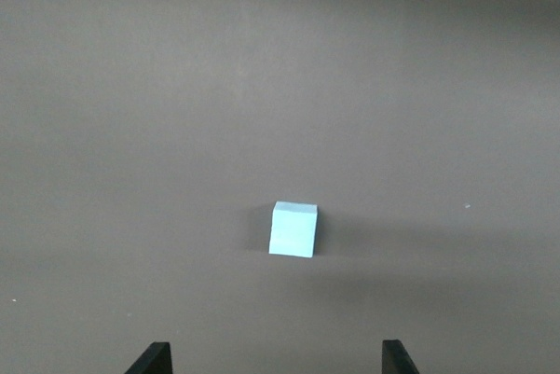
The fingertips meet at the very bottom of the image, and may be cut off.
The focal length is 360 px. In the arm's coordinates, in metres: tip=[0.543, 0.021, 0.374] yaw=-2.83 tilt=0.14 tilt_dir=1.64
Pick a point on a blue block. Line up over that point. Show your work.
Blue block: at (294, 219)
Where the gripper would land: (301, 222)
Gap right in the image: about -0.008 m
Gap up in the image: about 0.005 m
Image right, in the arm's axes = (cos(yaw), sin(yaw)) = (cos(-2.83), sin(-2.83)) = (-0.952, -0.307)
Image up, in the arm's axes = (-sin(yaw), cos(yaw)) = (0.307, -0.952)
Move = gap right * image right + gap up * image up = -0.008 * (-0.952, -0.307) + 0.005 * (0.307, -0.952) = (0.009, -0.002) m
Target = tip + move = (0.543, 0.021) + (0.009, -0.002) = (0.552, 0.019) m
Length of the move = sqrt(0.009^2 + (-0.002)^2) = 0.009 m
Lined up to begin with (within 0.02 m)? 0.009 < 0.02, so yes
